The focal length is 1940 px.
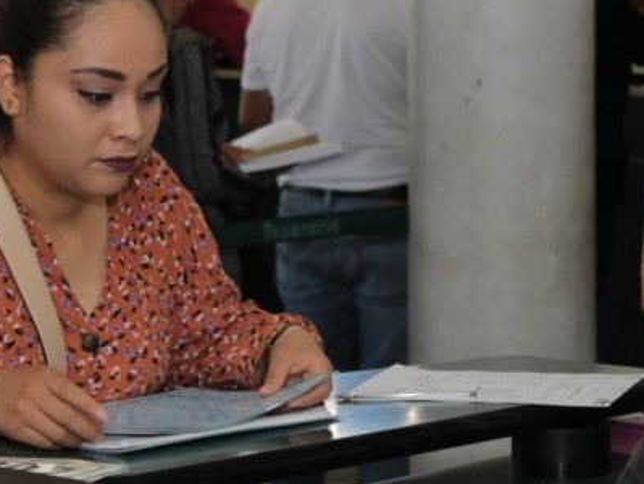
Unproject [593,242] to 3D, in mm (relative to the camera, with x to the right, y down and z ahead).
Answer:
(573, 2, 4103)

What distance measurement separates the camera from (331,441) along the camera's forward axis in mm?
2127

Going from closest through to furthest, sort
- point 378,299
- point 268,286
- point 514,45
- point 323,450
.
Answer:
point 323,450
point 514,45
point 378,299
point 268,286

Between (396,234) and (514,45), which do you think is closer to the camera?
(514,45)

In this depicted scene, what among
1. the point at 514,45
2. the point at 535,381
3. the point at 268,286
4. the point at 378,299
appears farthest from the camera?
the point at 268,286

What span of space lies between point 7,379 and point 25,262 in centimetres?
28

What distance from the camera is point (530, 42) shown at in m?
3.90

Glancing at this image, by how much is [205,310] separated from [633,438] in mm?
616

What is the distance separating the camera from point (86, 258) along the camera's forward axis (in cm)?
253

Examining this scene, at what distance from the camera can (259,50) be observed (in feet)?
16.6

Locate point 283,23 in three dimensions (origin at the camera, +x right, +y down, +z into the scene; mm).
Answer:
(-96, -544, 4861)

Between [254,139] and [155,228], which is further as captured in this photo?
[254,139]

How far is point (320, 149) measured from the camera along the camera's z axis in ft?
15.4

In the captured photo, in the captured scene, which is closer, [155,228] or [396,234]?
[155,228]

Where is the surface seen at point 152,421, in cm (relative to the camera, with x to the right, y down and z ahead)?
(-19, 20, 219)

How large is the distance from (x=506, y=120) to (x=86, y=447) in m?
1.97

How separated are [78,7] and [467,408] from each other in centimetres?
70

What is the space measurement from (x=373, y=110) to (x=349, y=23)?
220 mm

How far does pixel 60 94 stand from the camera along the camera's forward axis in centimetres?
243

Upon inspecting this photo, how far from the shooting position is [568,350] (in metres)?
4.08

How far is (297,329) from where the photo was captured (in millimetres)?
2655

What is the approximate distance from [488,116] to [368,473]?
2.82 ft

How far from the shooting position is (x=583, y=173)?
4.01 m
